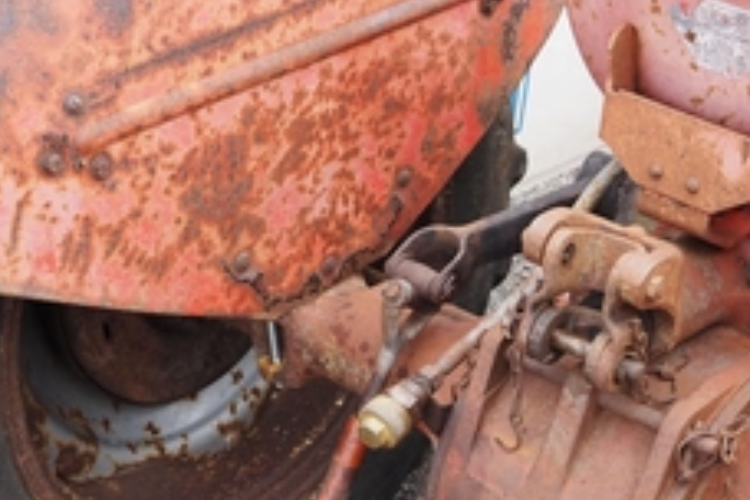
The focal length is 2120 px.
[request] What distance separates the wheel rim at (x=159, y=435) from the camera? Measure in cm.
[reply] 244.8 cm.
